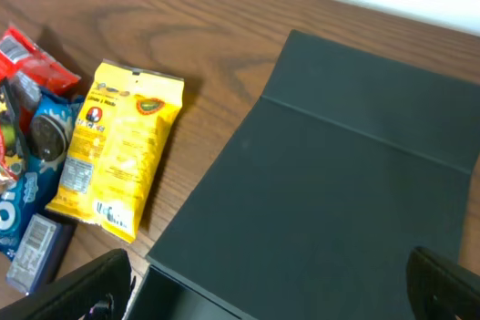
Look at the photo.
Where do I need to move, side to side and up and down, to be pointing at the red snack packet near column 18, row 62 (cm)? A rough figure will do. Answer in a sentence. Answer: Before approaching the red snack packet near column 18, row 62, the arm must first move 27 cm left and 4 cm up.
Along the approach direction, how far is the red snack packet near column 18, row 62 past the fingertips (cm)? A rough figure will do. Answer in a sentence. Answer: The along-axis distance from the fingertips to the red snack packet near column 18, row 62 works out to 27 cm.
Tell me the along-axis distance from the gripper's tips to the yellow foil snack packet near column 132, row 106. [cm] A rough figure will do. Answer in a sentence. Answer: Along the tool axis, the yellow foil snack packet near column 132, row 106 sits beyond the tool tip by 22 cm.
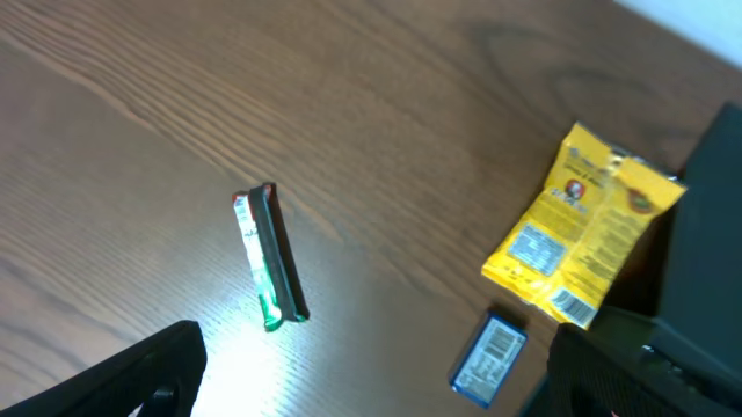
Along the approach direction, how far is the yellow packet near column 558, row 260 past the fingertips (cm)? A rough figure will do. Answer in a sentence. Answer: The along-axis distance from the fingertips to the yellow packet near column 558, row 260 works out to 21 cm.
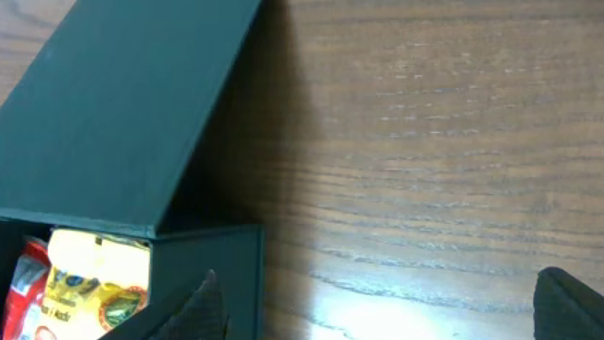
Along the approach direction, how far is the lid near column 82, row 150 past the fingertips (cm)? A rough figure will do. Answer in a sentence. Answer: The along-axis distance from the fingertips to the lid near column 82, row 150 works out to 16 cm.
